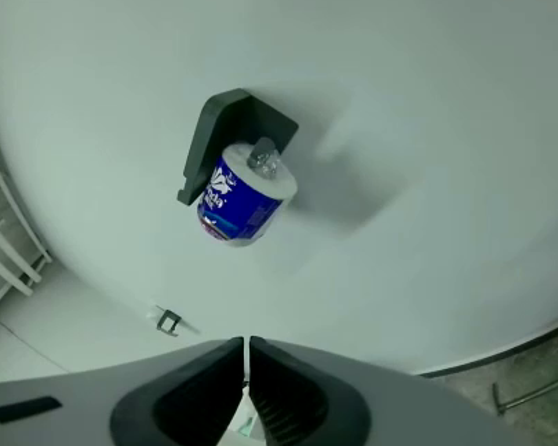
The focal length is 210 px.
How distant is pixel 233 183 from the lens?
21.5 cm

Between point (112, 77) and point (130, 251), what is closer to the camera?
point (112, 77)

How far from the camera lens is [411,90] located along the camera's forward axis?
8.19 inches

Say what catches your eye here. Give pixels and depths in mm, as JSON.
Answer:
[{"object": "blue-wrapped roll", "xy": [244, 198], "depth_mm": 219}, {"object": "dark wall holder", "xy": [221, 130], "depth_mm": 236}]

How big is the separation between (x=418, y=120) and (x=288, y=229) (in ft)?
0.88

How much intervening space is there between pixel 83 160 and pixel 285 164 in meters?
0.57

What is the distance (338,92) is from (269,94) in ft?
0.29

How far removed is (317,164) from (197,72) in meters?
0.22

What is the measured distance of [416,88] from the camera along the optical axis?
205mm

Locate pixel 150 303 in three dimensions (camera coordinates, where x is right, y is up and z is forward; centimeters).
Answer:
(-76.9, -49.0, 106.2)

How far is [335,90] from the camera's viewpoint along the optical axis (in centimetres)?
23.4

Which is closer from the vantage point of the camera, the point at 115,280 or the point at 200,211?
the point at 200,211

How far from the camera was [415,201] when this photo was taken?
0.29 meters

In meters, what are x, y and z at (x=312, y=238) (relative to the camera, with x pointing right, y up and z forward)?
(0.063, -0.030, 0.396)

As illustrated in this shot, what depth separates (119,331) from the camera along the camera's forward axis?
5.218 ft

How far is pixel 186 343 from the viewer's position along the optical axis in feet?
4.90

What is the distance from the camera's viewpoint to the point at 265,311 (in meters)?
0.65

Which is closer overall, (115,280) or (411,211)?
(411,211)
